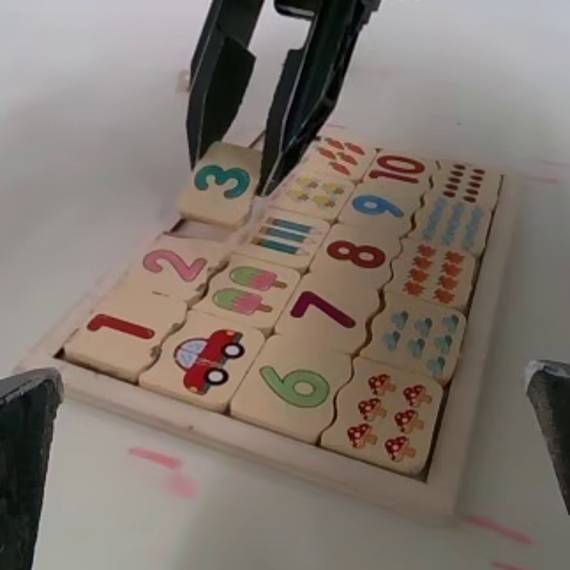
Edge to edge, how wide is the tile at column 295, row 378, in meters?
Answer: 0.025 m.
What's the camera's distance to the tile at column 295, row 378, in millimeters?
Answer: 207 mm.
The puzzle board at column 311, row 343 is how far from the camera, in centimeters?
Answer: 21.9 cm.
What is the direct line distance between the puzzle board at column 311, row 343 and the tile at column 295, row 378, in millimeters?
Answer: 17 mm.
